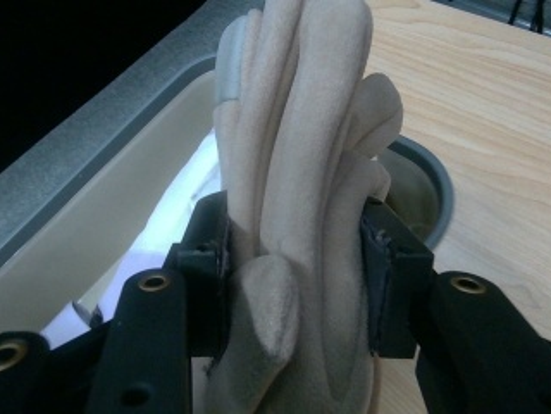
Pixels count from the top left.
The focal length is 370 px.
Between the spot at pixel <302, 145> and the spot at pixel <495, 361>, the greater distance from the camera belongs to the spot at pixel <302, 145>.
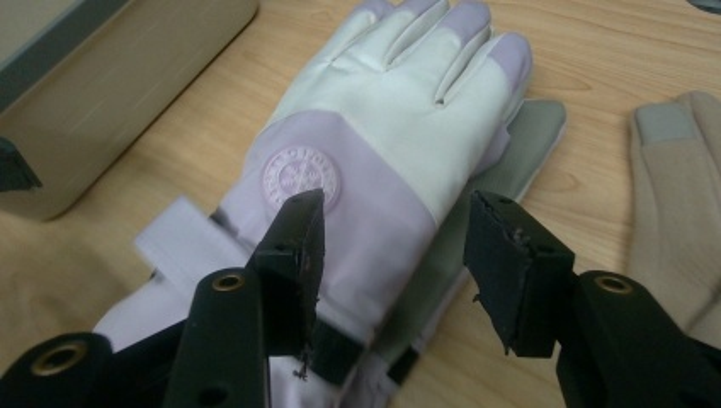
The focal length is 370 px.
Between the spot at pixel <194, 187> and the spot at pixel <643, 264>, the greater distance from the camera belongs to the spot at pixel <194, 187>.
